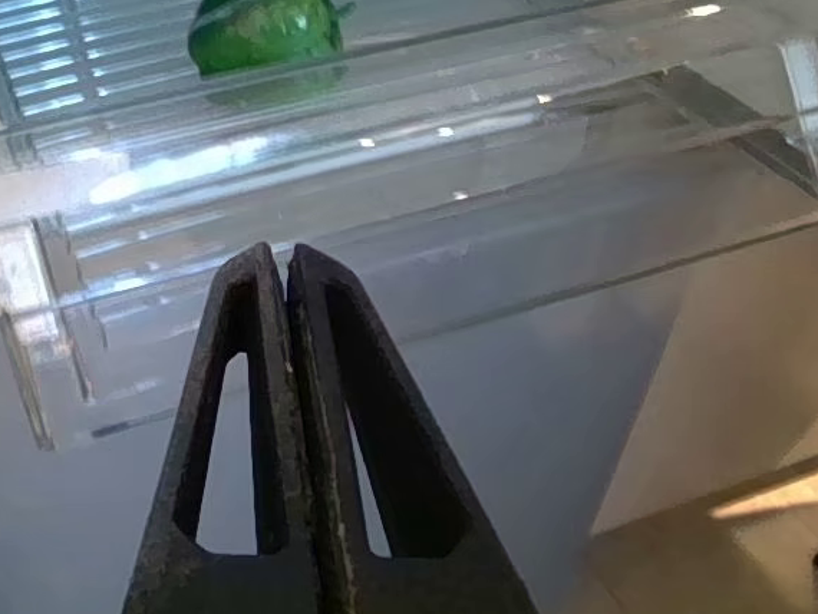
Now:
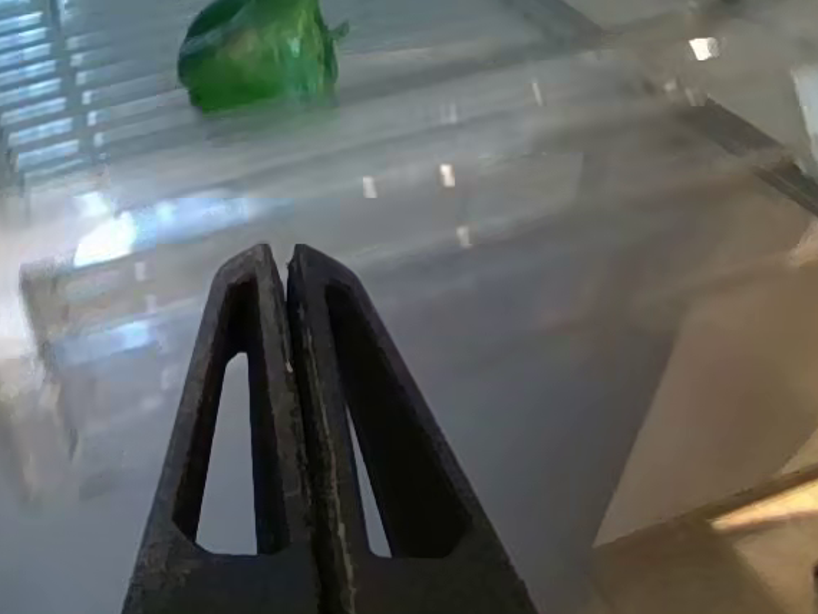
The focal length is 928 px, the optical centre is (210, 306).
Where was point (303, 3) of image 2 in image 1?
out of view
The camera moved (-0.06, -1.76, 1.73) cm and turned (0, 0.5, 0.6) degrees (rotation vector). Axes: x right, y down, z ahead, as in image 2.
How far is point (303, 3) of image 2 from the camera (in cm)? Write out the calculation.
Same point in image 1: out of view, so can't triangulate
Depth by eye ~ 48.6 cm
